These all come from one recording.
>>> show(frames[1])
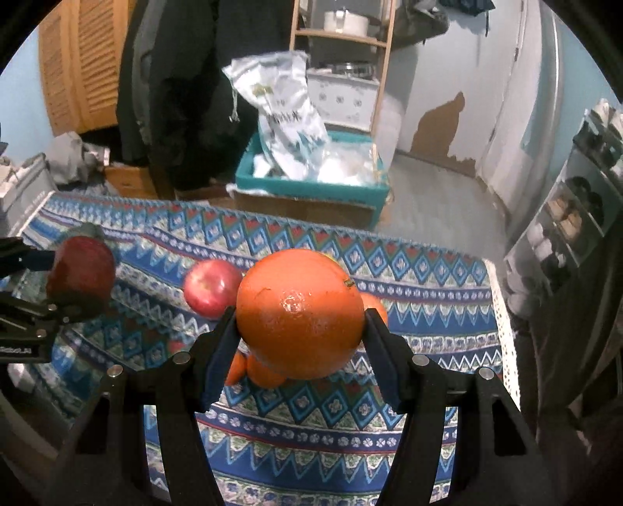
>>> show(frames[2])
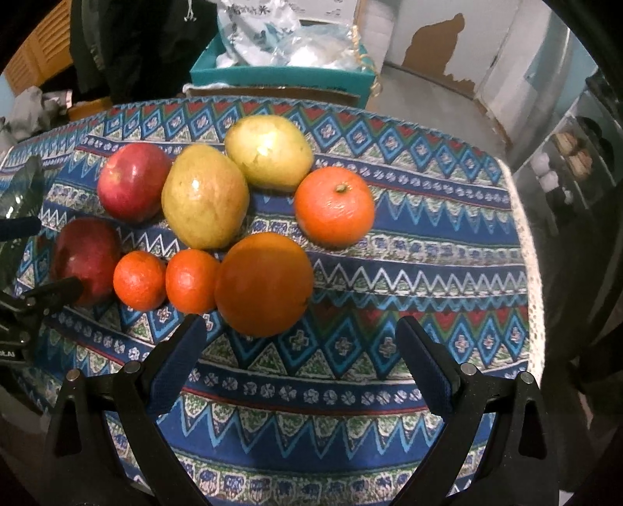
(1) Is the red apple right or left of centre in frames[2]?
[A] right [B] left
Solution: [B] left
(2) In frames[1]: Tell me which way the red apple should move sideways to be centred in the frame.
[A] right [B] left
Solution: [A] right
